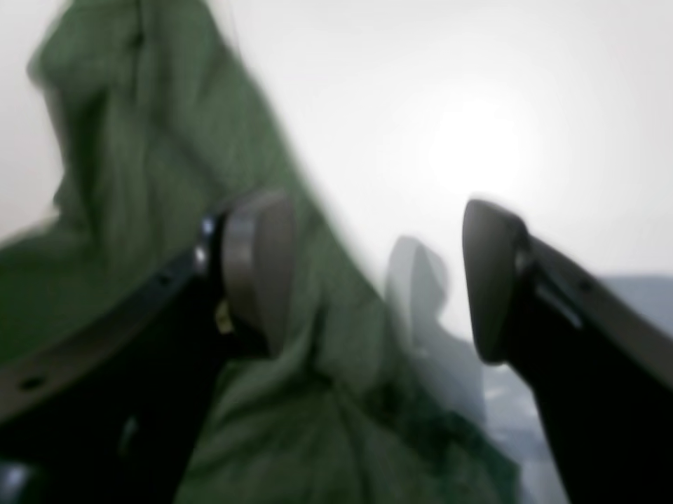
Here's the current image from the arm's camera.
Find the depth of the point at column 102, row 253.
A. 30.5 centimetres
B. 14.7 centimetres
A
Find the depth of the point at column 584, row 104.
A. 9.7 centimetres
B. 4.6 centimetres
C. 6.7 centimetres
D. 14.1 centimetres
D
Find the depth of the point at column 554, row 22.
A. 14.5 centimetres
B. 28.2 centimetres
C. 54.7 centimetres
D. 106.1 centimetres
A
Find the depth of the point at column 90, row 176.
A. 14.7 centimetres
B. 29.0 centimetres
B
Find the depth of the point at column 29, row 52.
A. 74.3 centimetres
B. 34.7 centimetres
B
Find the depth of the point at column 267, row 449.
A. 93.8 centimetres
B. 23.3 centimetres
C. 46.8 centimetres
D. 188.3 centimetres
B
